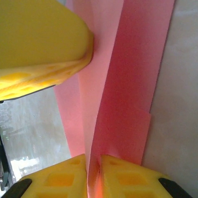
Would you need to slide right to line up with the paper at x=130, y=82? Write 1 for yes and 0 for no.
1
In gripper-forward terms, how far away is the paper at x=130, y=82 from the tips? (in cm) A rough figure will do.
1 centimetre
